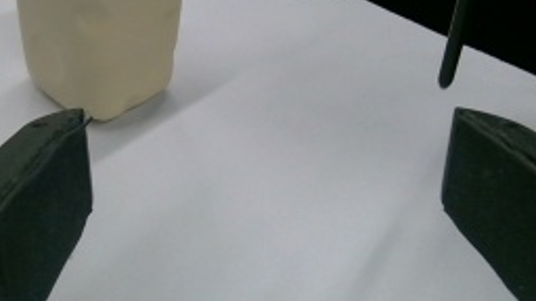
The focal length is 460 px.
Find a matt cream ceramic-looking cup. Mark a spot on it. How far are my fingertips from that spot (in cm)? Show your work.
Where the fingertips would meet: pixel (258, 136), depth ~ 11.4 cm
Matt cream ceramic-looking cup: pixel (80, 67), depth ~ 26.1 cm
Ahead = object depth - fingertip depth = 26.1 - 11.4 = 14.7 cm
Right of the fingertips ~ -9.0 cm
Down from the fingertips ~ -3.0 cm
Distance = sqrt(ahead**2 + right**2 + down**2) = sqrt(14.7**2 + (-9.0)**2 + (-3.0)**2) = 17.5 cm
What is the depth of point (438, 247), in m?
0.264
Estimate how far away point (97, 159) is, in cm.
27.5
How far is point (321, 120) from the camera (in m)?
0.338
